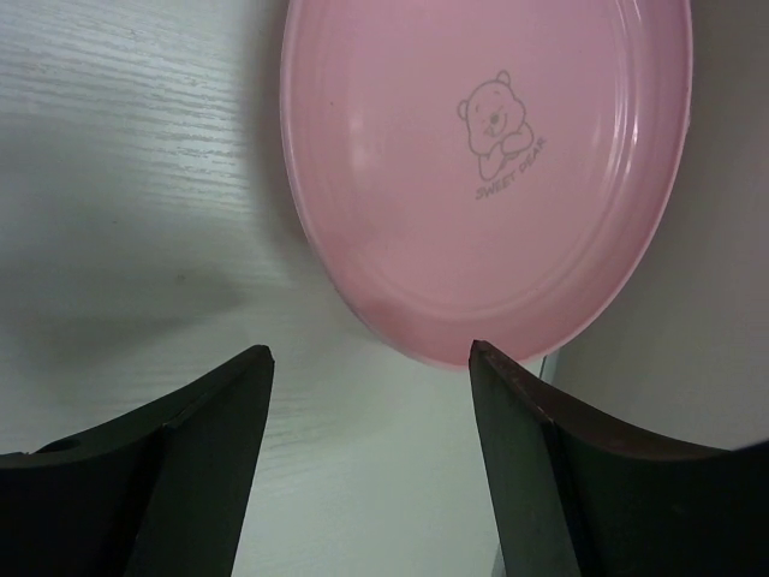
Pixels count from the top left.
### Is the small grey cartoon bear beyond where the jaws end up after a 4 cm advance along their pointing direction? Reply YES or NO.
YES

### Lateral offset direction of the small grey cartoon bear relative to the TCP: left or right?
right

